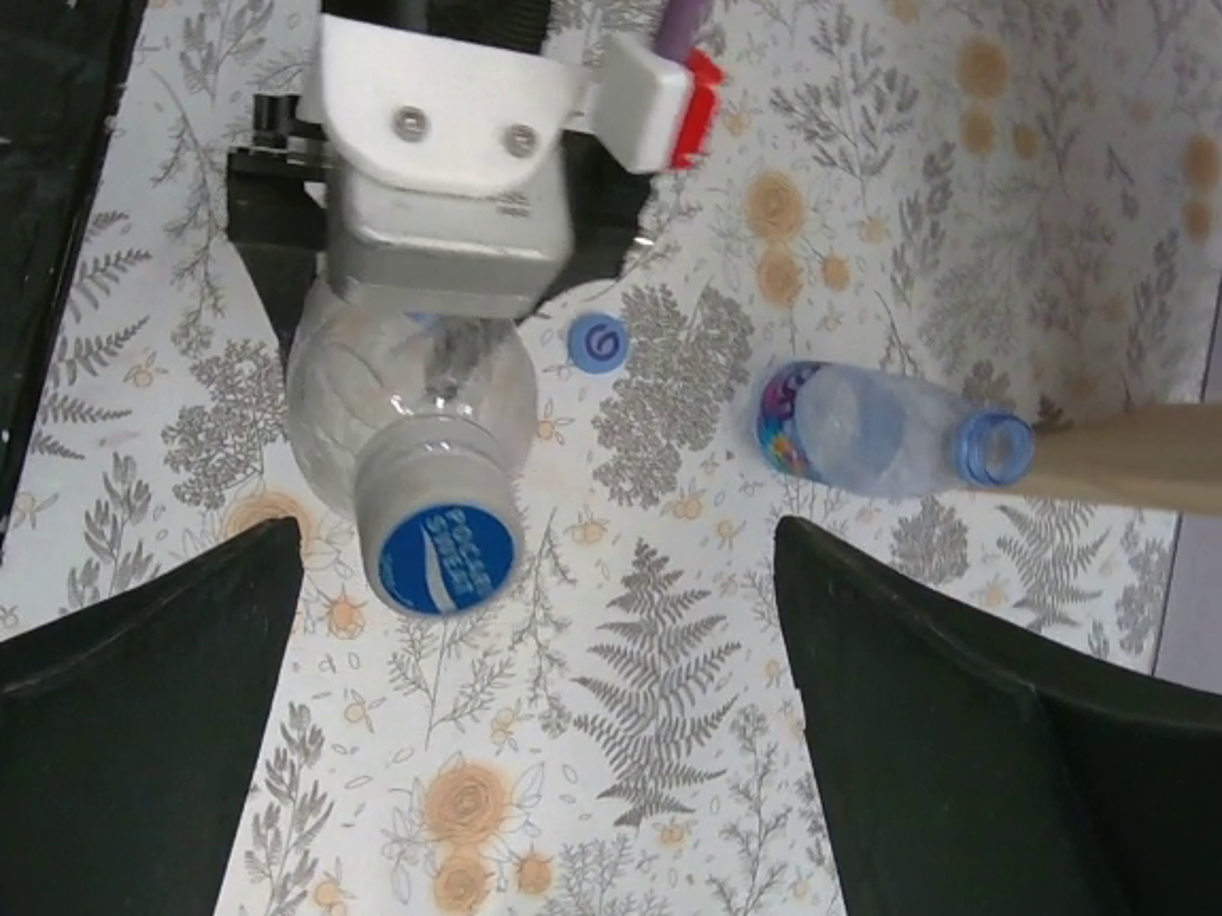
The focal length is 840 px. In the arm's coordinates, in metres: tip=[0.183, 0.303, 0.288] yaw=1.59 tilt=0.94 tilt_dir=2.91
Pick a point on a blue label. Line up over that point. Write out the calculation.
Blue label: pixel (449, 557)
Where the gripper would land: (533, 536)
Offset right in the picture ≈ -0.015 m
Offset up in the picture ≈ -0.004 m
Picture right, in the arm's axes = (cos(yaw), sin(yaw)) = (cos(1.59), sin(1.59)) = (-0.019, 1.000)
Picture up, in the arm's axes = (-sin(yaw), cos(yaw)) = (-1.000, -0.019)
Move = offset right * picture right + offset up * picture up = -0.015 * (-0.019, 1.000) + (-0.004) * (-1.000, -0.019) = (0.004, -0.015) m
Goal = tip + move = (0.183, 0.303) + (0.004, -0.015) = (0.187, 0.288) m
Length of the move = sqrt(0.004^2 + (-0.015)^2) = 0.016 m
Lined up already (within 0.02 m)? 0.016 < 0.02, so yes
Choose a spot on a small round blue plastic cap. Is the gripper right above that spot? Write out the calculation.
Small round blue plastic cap: pixel (596, 341)
Where the gripper would land: (533, 536)
Offset right in the picture ≈ 0.117 m
Offset up in the picture ≈ 0.073 m
Picture right, in the arm's axes = (cos(yaw), sin(yaw)) = (cos(1.59), sin(1.59)) = (-0.019, 1.000)
Picture up, in the arm's axes = (-sin(yaw), cos(yaw)) = (-1.000, -0.019)
Move = offset right * picture right + offset up * picture up = 0.117 * (-0.019, 1.000) + 0.073 * (-1.000, -0.019) = (-0.075, 0.116) m
Goal = tip + move = (0.183, 0.303) + (-0.075, 0.116) = (0.108, 0.419) m
Length of the move = sqrt((-0.075)^2 + 0.116^2) = 0.138 m
Lined up (within 0.02 m)? 0.138 >= 0.02, so no
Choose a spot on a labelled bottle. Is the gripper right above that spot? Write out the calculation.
Labelled bottle: pixel (855, 430)
Where the gripper would land: (533, 536)
Offset right in the picture ≈ 0.209 m
Offset up in the picture ≈ 0.025 m
Picture right, in the arm's axes = (cos(yaw), sin(yaw)) = (cos(1.59), sin(1.59)) = (-0.019, 1.000)
Picture up, in the arm's axes = (-sin(yaw), cos(yaw)) = (-1.000, -0.019)
Move = offset right * picture right + offset up * picture up = 0.209 * (-0.019, 1.000) + 0.025 * (-1.000, -0.019) = (-0.029, 0.209) m
Goal = tip + move = (0.183, 0.303) + (-0.029, 0.209) = (0.154, 0.512) m
Length of the move = sqrt((-0.029)^2 + 0.209^2) = 0.211 m
Lined up (within 0.02 m)? 0.211 >= 0.02, so no
